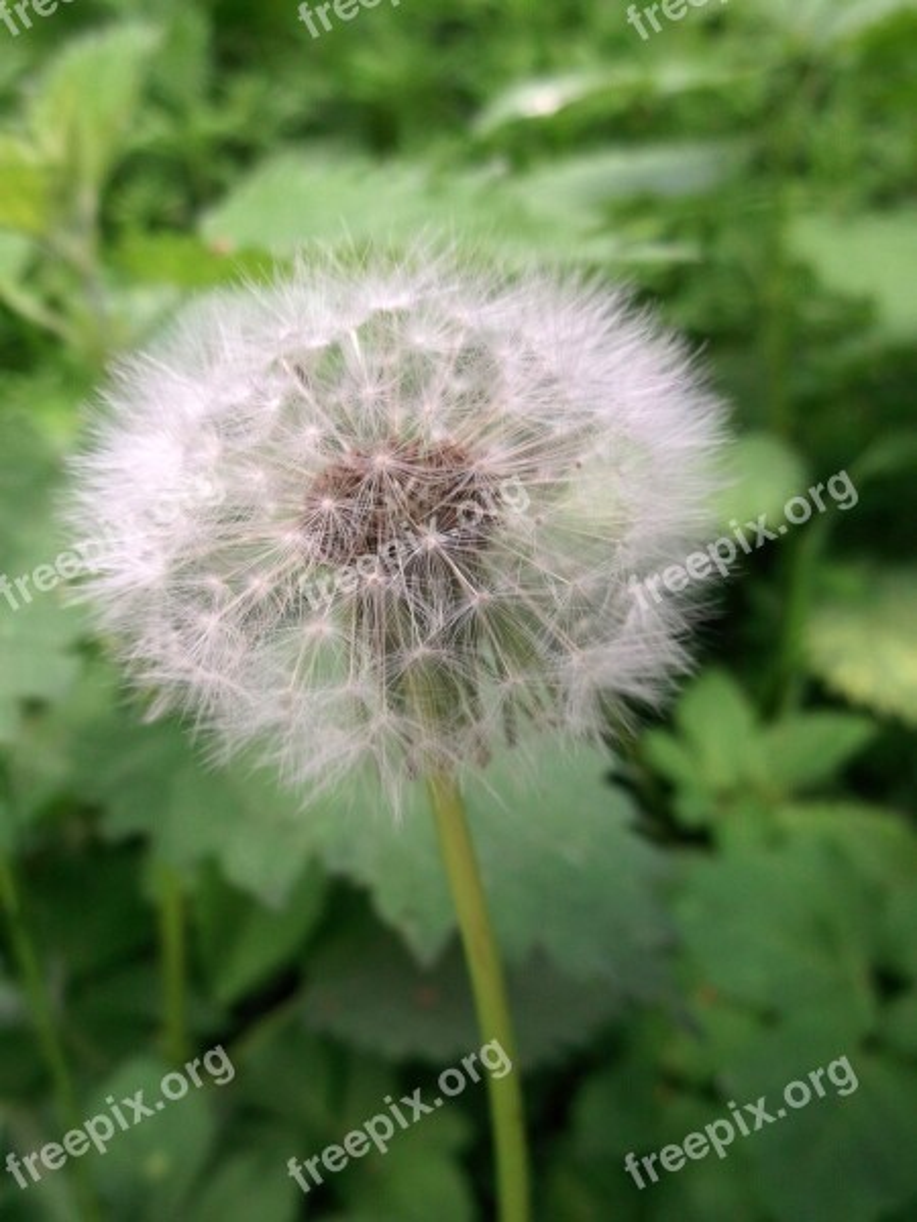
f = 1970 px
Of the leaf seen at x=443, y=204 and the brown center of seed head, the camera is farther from the leaf.
